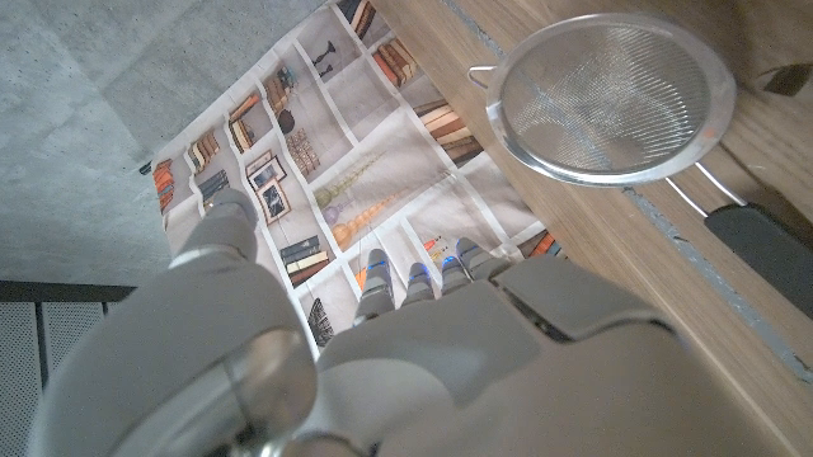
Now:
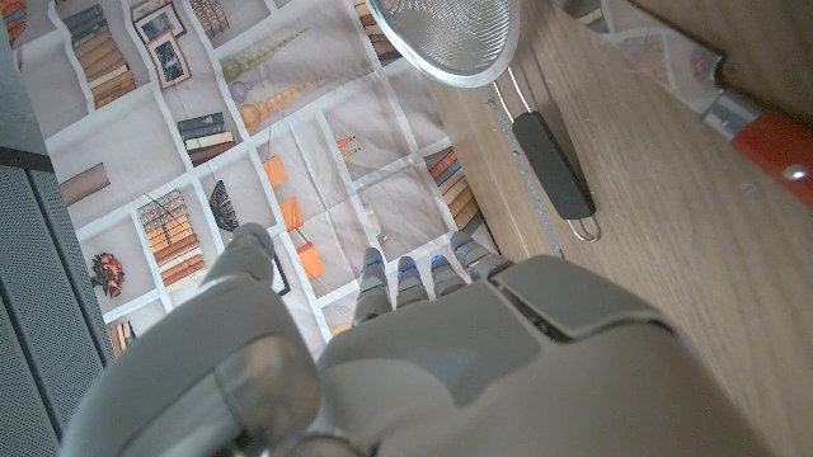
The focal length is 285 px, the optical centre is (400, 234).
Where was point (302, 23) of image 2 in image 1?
[381, 148]
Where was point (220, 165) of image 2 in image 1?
[317, 283]
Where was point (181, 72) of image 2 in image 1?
[282, 208]
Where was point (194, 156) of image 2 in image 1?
[294, 278]
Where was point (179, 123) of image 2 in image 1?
[281, 251]
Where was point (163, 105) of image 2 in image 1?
[268, 237]
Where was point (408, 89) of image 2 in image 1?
[487, 183]
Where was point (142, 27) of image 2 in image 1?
[254, 179]
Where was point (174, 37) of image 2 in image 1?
[277, 181]
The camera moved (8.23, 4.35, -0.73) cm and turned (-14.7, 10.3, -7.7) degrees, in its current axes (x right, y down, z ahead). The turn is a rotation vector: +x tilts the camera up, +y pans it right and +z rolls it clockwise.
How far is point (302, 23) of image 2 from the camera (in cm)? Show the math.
In image 1: (381, 148)
Lens distortion: small, but non-square pixels can throw off triangulation
Depth: about 60.3 cm
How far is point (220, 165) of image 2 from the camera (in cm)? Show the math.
In image 1: (317, 283)
Lens distortion: small
Corrected for the turn = (317, 283) rotated by (14.7, -10.3, 7.7) degrees = (257, 194)
Disparity in x = 257 - 220 = 37 px
Pixels from centre = 257 - 400 = -143 px
Depth = (focal length * move right - pixels from centre * move ahead) / disparity = (285 * 8.23 - (-143) * (-0.73)) / 37 = (2345.55 - 104.39) / 37 = 2241.16 / 37 = 60.6 cm
